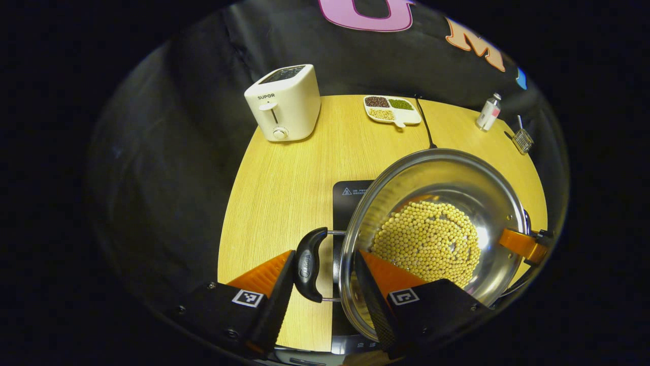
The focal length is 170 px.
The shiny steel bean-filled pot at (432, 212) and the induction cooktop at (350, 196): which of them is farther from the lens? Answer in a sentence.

The induction cooktop is the more distant one.

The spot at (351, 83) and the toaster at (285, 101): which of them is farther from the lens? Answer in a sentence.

The spot at (351, 83) is the more distant one.

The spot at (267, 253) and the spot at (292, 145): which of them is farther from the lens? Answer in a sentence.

The spot at (292, 145) is the more distant one.

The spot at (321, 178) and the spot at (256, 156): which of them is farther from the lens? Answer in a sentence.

The spot at (256, 156) is the more distant one.

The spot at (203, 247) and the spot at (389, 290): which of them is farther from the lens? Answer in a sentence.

The spot at (203, 247) is the more distant one.

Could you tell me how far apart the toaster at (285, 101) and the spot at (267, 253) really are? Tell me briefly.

Just about 30 centimeters.

